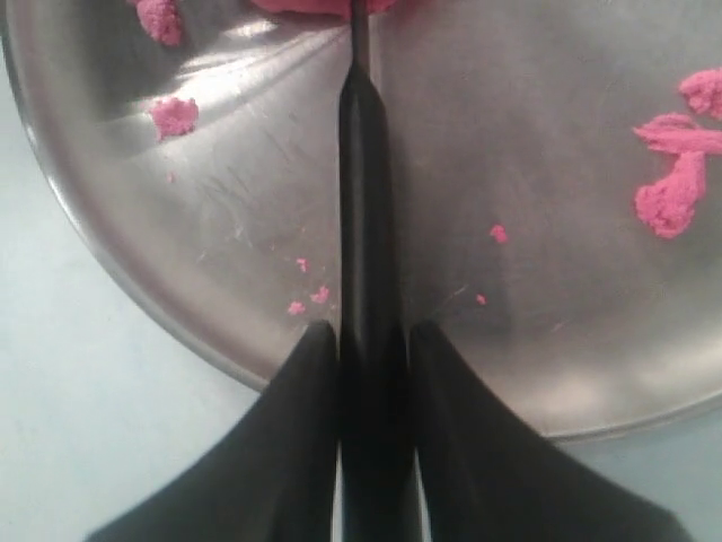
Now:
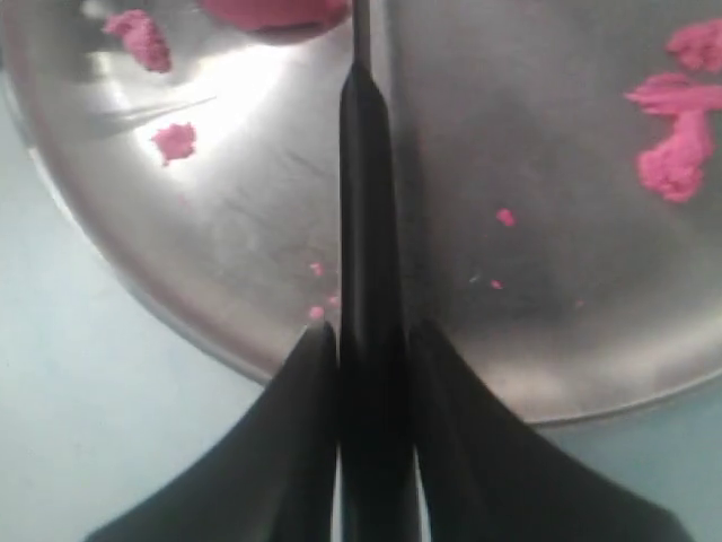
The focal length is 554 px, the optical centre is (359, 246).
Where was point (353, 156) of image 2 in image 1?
[358, 157]
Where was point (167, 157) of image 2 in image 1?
[163, 132]
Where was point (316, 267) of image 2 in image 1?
[303, 262]
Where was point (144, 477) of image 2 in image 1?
[100, 462]
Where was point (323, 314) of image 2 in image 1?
[303, 311]
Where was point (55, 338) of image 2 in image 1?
[21, 309]
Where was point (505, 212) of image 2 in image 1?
[499, 229]
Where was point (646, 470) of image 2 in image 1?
hidden
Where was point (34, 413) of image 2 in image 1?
out of view
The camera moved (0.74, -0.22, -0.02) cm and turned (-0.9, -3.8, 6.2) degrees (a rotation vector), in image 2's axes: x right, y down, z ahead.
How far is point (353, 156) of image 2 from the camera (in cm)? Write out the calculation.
Match in image 1: (358, 157)
Lens distortion: small
Without the rotation = (358, 157) rotated by (0.9, 3.8, -6.2) degrees = (385, 147)
Disparity in x = 385 - 353 = 32 px
Pixels from centre = 385 - 359 = 26 px
Depth = (focal length · move right - pixels from centre · move ahead) / disparity = (554 · 0.74 - 26 · (-0.02)) / 32 = (409.96 - (-0.52)) / 32 = 410.48 / 32 = 12.8 cm
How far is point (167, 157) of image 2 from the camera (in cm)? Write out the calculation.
Match in image 1: (163, 132)
Lens distortion: small
Without the rotation = (163, 132) rotated by (0.9, 3.8, -6.2) degrees = (192, 145)
Disparity in x = 192 - 167 = 25 px
Pixels from centre = 192 - 359 = -167 px
Depth = (focal length · move right - pixels from centre · move ahead) / disparity = (554 · 0.74 - (-167) · (-0.02)) / 25 = (409.96 - 3.34) / 25 = 406.62 / 25 = 16.3 cm
